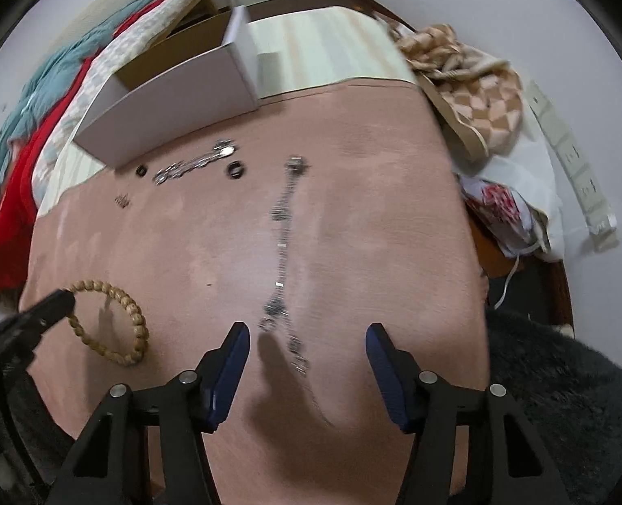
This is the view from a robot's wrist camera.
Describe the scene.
A pinkish-brown surface holds a beaded ring-shaped item, a silver chain and a few small dark rings. An open white box sits at the far end, with folded fabrics to the left and a checked item to the right. Dark gripper fingers with blue tips reach in from the bottom.

Do you think point column 401, row 260 or the checked bag seen at column 468, row 81 is closer to the camera?
Point column 401, row 260 is nearer the lens.

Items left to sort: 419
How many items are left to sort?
There are 419 items left to sort.

Let me know whether the point seen at column 512, row 207 is farther from the camera than 0.15 m. Yes or no?
Yes.

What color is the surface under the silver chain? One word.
Pink

how far apart the checked bag seen at column 468, row 81 and point column 401, row 260
A rough figure will do.
Around 0.63 m, point to point.

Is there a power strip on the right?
Yes, a white power strip is on the right.

